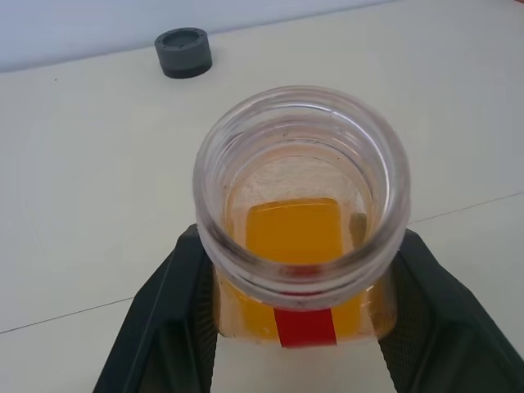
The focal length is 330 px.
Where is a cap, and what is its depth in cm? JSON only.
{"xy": [182, 48], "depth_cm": 36.4}
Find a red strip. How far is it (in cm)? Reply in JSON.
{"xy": [308, 327], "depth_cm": 6.6}
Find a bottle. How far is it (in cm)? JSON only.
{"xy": [264, 157], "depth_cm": 8.5}
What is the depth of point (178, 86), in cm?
37.1
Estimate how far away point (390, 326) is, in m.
0.070
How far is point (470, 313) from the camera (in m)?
0.062
